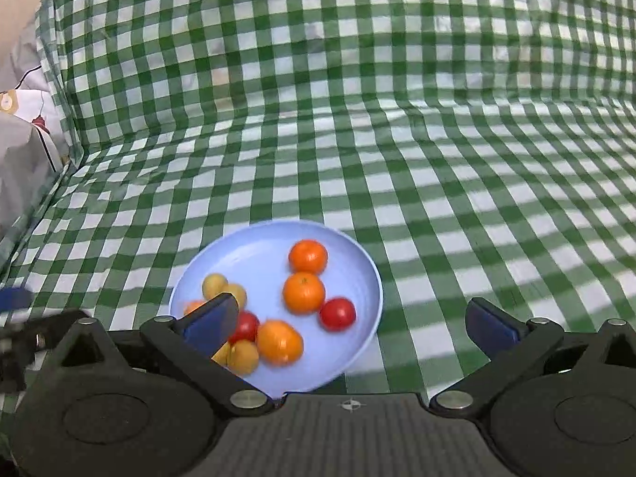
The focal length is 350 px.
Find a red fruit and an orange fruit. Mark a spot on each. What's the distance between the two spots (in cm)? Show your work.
Red fruit: pixel (338, 312), depth: about 28.4 cm
Orange fruit: pixel (302, 289), depth: about 29.8 cm
Gap in the image plane: about 3.6 cm
Depth gap = 29.8 - 28.4 = 1.4 cm
Distance = sqrt(gap in the image plane^2 + depth gap^2) = sqrt(3.6^2 + 1.4^2) = 3.9 cm
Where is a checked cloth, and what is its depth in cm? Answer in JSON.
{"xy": [424, 81], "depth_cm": 63.9}
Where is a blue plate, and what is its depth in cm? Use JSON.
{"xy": [252, 256], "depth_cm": 36.2}
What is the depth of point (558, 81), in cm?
64.4
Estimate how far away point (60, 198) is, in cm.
47.2
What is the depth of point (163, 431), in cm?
4.3
